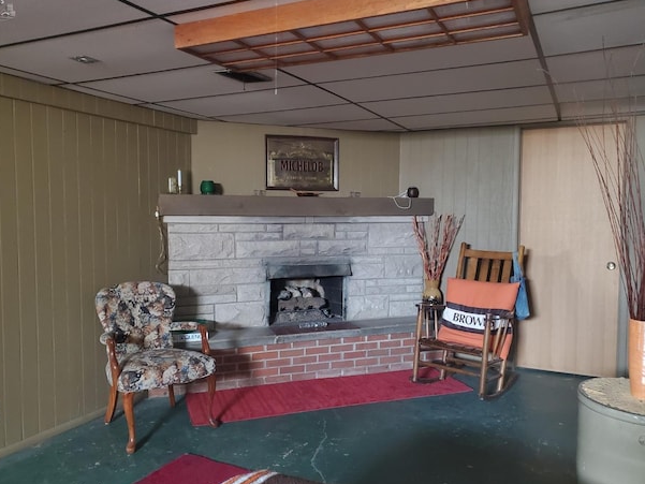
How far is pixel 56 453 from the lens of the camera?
2847 mm

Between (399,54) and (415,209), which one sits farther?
(415,209)

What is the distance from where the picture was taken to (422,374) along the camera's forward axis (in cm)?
426

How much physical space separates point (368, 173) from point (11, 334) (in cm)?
302

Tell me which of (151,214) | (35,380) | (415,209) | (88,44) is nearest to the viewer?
(88,44)

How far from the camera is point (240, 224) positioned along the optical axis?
406cm

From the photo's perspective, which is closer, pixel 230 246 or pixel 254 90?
pixel 254 90

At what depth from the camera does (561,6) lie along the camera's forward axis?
177cm

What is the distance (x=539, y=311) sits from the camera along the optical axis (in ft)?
14.2

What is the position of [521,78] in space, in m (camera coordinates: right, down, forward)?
(1.05, -0.86, 2.76)

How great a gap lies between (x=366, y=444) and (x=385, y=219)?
205cm

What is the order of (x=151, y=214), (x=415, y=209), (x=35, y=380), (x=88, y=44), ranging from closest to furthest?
(x=88, y=44), (x=35, y=380), (x=151, y=214), (x=415, y=209)

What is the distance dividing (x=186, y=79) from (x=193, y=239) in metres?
1.41

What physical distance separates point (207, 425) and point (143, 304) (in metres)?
0.88

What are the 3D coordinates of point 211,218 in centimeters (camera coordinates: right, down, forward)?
(-84, -18, 396)

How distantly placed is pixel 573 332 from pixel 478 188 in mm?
1398

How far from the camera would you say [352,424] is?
324 cm

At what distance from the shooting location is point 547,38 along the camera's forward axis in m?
2.10

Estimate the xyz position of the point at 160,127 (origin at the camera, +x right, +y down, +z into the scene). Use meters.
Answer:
(-1.19, -0.84, 3.81)

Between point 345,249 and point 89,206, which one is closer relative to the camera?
point 89,206

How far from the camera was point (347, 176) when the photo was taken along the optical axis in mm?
4605

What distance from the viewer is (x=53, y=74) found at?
273 centimetres

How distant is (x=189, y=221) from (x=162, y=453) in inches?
65.8
